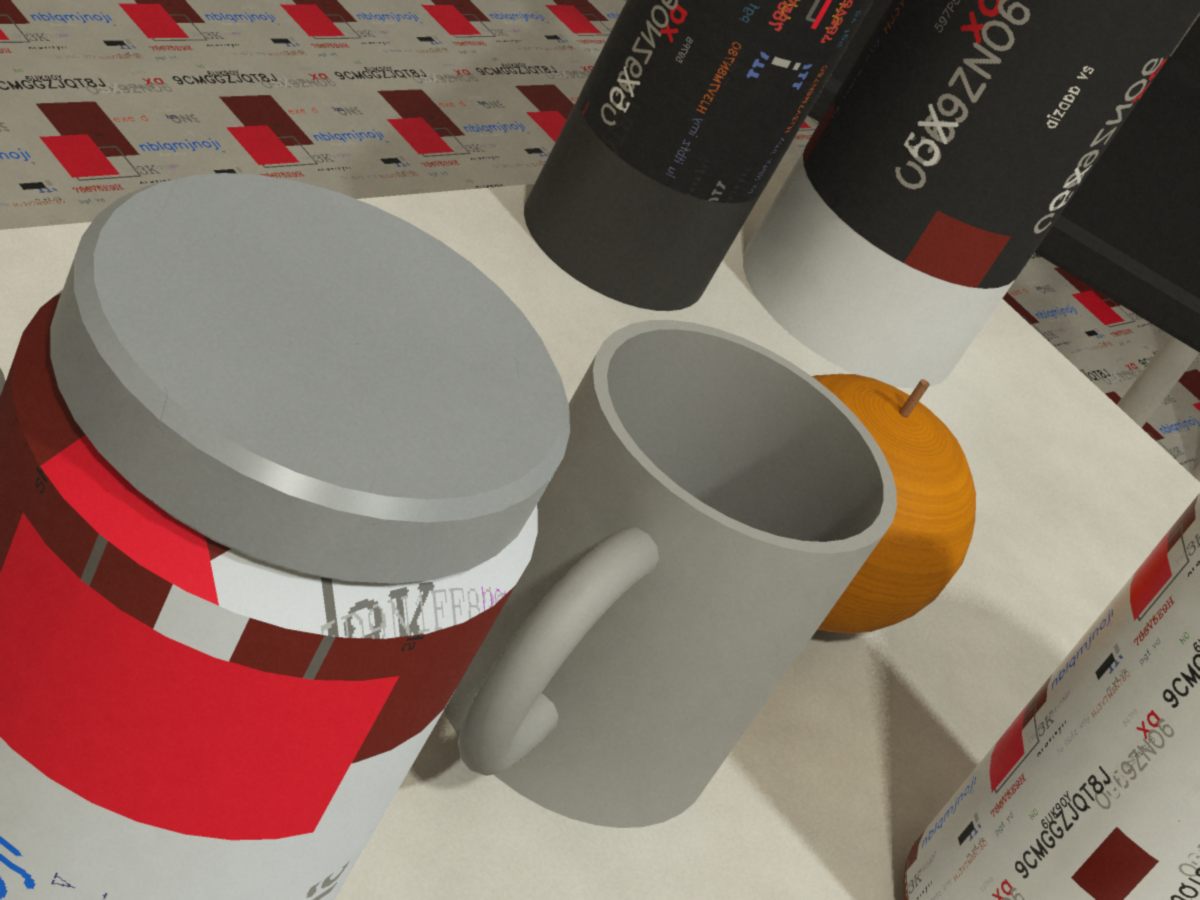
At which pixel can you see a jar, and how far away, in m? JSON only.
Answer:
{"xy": [250, 536], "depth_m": 0.249}

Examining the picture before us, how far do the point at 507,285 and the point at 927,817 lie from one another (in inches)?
7.54

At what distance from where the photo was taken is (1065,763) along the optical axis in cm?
40.4

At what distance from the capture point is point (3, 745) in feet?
0.905

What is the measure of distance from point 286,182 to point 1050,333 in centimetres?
201.5

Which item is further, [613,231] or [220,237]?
[613,231]

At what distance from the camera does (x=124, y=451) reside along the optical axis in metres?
0.250

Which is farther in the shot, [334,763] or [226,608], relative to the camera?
[334,763]

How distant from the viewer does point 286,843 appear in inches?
11.23

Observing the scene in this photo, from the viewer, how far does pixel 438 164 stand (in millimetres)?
1928

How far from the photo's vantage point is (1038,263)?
7.741 feet

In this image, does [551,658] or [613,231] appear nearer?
[551,658]

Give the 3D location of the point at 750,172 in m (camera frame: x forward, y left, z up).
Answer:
(0.570, -0.042, 0.077)

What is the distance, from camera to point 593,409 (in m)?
0.391

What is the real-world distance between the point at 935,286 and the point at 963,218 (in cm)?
2.4

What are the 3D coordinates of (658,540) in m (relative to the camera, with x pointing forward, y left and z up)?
(0.383, -0.011, -0.017)

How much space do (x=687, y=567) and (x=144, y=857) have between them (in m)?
0.135

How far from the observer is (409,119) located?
1.969 metres
